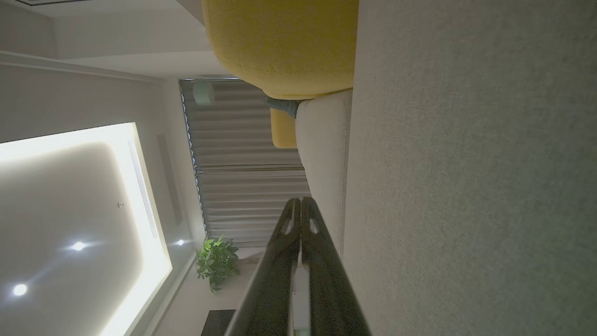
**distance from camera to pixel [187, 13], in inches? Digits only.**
61.1

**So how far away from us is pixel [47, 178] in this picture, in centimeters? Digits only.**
187.4

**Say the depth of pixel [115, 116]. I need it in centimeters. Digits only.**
255.0

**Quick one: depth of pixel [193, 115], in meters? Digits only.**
3.674

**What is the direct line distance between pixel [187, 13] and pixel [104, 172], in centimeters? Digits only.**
205.6

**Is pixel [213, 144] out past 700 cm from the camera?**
No

